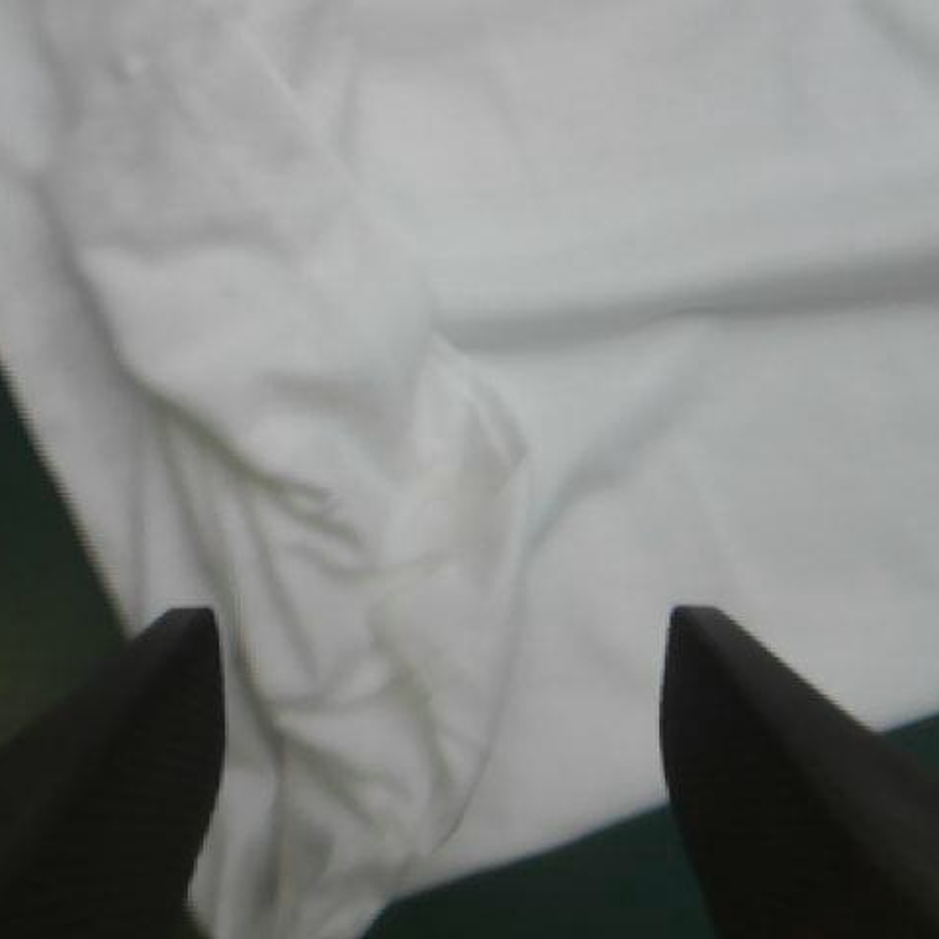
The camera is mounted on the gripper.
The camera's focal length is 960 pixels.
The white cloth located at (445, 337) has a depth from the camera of 23.1 centimeters.
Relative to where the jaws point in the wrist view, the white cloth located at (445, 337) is 0.9 centimeters up.
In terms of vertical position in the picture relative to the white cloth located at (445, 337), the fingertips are further down.
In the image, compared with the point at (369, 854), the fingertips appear higher.
